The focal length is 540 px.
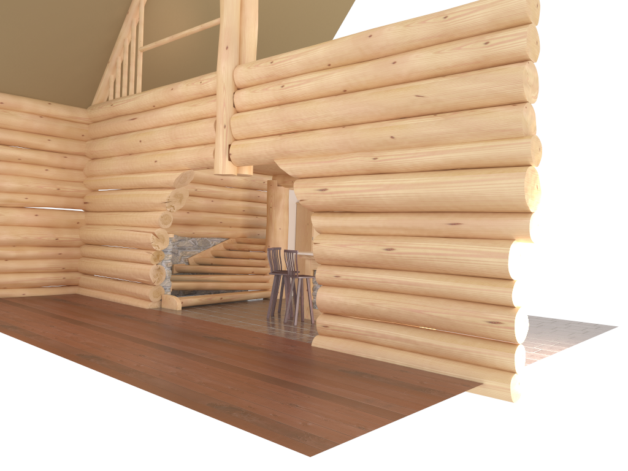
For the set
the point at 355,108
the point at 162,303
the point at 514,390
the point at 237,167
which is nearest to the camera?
the point at 514,390

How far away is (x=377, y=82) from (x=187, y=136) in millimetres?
4249

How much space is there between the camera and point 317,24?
15197 millimetres

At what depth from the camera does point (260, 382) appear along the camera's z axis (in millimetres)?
5857

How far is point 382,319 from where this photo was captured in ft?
23.7

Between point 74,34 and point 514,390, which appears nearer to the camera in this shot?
point 514,390

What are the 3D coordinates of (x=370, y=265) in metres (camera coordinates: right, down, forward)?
(0.76, 0.41, 7.41)

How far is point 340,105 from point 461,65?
1.80 m

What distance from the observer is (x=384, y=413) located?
4987 mm

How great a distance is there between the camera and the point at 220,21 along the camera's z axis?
9484 millimetres

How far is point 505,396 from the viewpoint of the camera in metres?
6.00

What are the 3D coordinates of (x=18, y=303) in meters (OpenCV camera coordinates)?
(-5.99, 1.37, 11.00)

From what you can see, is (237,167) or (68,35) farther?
(68,35)

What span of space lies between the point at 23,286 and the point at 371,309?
28.5ft

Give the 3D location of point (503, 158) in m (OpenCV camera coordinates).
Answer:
(2.15, -0.88, 6.19)

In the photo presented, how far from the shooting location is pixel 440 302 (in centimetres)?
665

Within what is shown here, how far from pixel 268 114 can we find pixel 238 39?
70.8 inches

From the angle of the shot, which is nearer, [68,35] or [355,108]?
[355,108]

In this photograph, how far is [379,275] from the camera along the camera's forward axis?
7234mm

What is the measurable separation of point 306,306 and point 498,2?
243 inches

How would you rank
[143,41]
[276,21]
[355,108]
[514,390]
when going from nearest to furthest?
[514,390] → [355,108] → [143,41] → [276,21]

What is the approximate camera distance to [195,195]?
13.2 m

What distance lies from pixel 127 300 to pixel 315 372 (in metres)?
6.40
